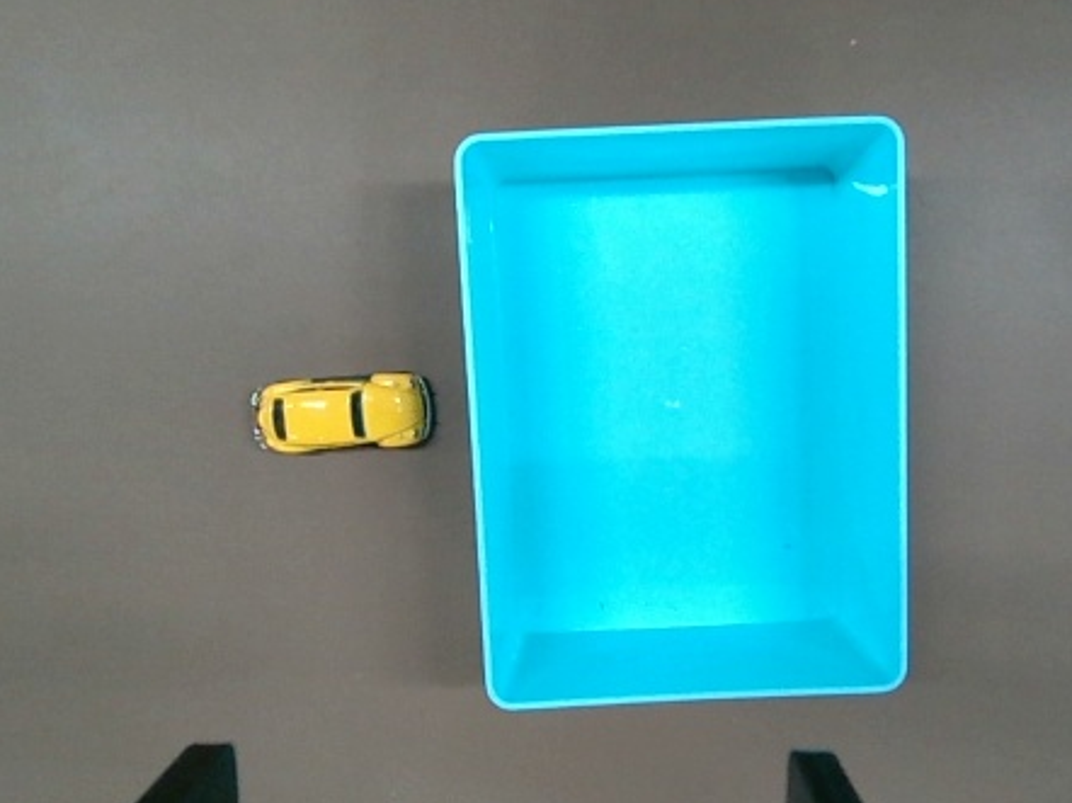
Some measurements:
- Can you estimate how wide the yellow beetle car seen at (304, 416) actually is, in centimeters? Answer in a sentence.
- The estimated width of the yellow beetle car seen at (304, 416) is 4.2 cm.
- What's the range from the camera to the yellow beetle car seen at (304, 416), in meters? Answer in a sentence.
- The yellow beetle car seen at (304, 416) is at a depth of 0.582 m.
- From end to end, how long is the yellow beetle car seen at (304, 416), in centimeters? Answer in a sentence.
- End to end, the yellow beetle car seen at (304, 416) spans about 11.4 cm.
